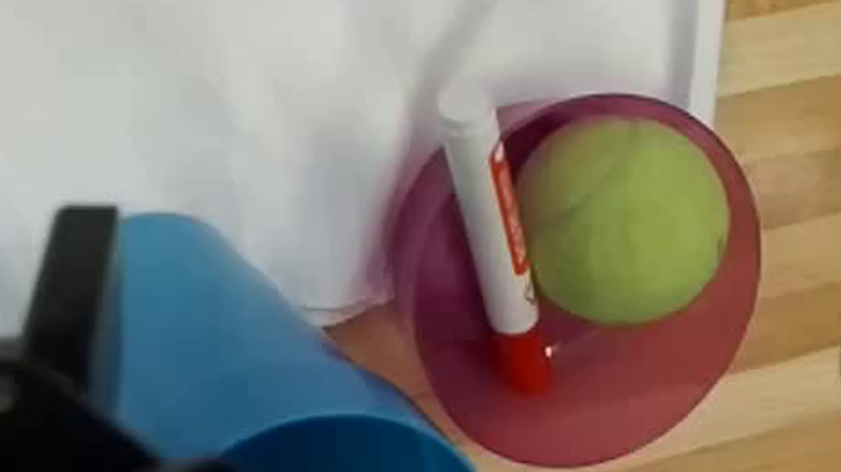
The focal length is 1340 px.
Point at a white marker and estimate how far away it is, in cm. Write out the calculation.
Location: (463, 108)
Endpoints: (459, 85), (531, 390)
Apparent span = sqrt((531 - 459)^2 + (390 - 85)^2) = 313 px
Actual span: about 10.0 cm
Depth = focal length * actual span / apparent span = 1340 * 10.0 / 313 = 42.8 cm
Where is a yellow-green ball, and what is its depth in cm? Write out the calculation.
Location: (618, 182)
Endpoints: (603, 117), (649, 321)
Apparent span = sqrt((649 - 603)^2 + (321 - 117)^2) = 209 px
Actual span: about 6.5 cm
Depth = focal length * actual span / apparent span = 1340 * 6.5 / 209 = 41.7 cm
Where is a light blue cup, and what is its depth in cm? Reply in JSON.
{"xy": [244, 392], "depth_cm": 30.3}
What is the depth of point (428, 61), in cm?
42.8
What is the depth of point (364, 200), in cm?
43.1
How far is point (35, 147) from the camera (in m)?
0.397
